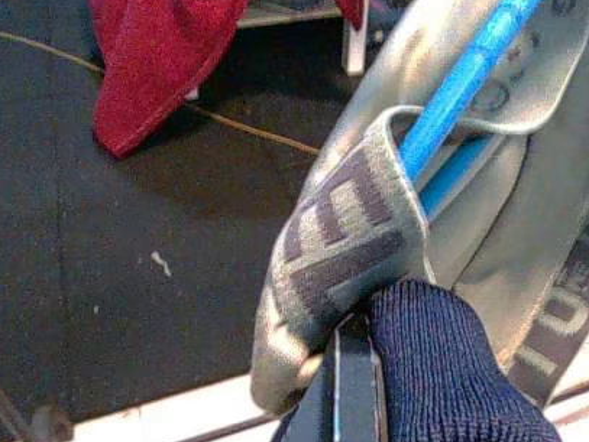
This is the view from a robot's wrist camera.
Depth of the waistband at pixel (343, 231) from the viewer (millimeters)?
96 mm
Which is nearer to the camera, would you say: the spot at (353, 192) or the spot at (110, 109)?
the spot at (353, 192)
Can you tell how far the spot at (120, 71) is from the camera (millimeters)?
1250 mm
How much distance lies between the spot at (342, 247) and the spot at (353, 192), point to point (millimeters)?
9 mm
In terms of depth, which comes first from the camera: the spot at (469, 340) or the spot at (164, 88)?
the spot at (469, 340)
